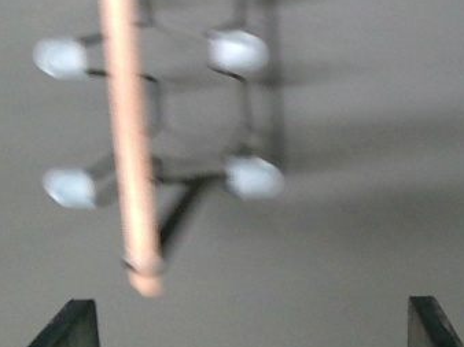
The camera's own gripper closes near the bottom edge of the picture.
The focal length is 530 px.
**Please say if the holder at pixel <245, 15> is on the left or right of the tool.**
left

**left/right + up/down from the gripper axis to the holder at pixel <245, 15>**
2.5 cm to the left and 13.2 cm up

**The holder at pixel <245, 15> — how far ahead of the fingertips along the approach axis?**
27.9 cm

